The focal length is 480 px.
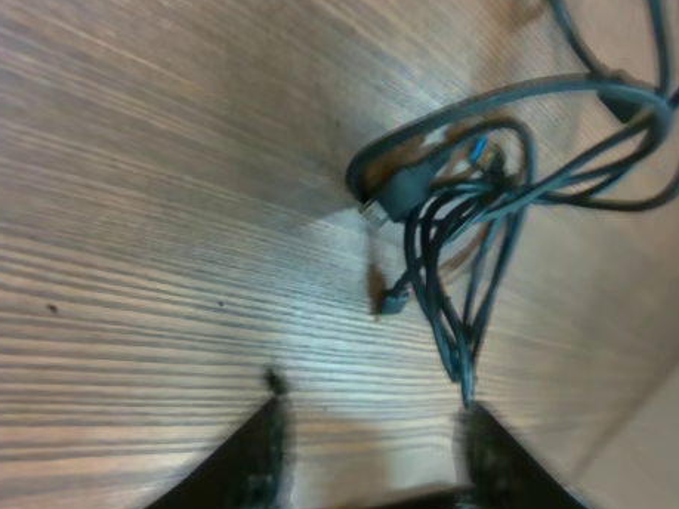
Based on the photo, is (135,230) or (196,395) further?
(196,395)

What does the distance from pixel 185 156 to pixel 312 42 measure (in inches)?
2.54

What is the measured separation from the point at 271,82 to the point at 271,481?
0.146 meters

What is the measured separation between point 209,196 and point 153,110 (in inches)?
1.58

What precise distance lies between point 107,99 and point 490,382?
379 mm

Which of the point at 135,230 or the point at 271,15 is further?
the point at 135,230

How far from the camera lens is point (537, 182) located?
11.19 inches

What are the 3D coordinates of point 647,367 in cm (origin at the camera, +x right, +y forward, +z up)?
(44.5, 65.3, -16.4)

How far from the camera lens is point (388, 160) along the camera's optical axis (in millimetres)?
230

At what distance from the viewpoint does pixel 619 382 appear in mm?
623

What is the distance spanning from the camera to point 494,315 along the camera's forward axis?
1.189 feet

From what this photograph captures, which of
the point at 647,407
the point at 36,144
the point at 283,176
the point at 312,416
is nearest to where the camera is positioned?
the point at 36,144

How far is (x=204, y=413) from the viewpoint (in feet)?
0.904

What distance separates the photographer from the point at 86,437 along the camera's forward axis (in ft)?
0.807

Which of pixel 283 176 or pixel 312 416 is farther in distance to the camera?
pixel 312 416

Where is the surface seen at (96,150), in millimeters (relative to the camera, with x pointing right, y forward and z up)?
(-83, 172, 36)

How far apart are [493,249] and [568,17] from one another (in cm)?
14.2

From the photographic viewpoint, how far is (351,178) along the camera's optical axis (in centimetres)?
22.6

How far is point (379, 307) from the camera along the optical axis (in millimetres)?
292

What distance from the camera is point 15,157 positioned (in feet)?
0.533

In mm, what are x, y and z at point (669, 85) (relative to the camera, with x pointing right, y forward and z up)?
(217, 294, 111)

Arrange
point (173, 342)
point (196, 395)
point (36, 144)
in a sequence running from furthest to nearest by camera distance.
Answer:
point (196, 395) → point (173, 342) → point (36, 144)

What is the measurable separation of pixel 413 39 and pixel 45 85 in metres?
0.134
